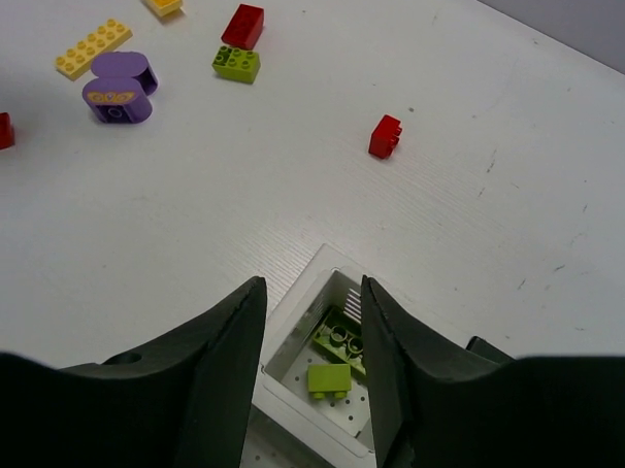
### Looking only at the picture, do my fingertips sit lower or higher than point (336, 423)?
higher

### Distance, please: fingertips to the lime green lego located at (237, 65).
40.1 cm

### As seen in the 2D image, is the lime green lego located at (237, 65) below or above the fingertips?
above

